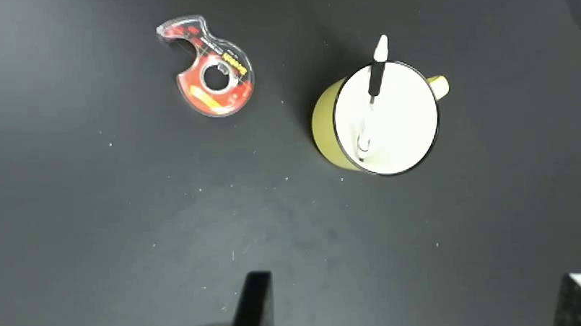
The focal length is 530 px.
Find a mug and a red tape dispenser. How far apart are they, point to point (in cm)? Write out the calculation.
Mug: pixel (398, 121), depth ~ 45.0 cm
Red tape dispenser: pixel (221, 56), depth ~ 46.2 cm
Gap across the image ~ 16.4 cm
Depth gap = 46.2 - 45.0 = 1.2 cm
Total distance = sqrt(gap across the image**2 + depth gap**2) = sqrt(16.4**2 + 1.2**2) = 16.4 cm
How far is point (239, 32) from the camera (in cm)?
47.8
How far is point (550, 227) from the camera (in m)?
0.612
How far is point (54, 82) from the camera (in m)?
0.441
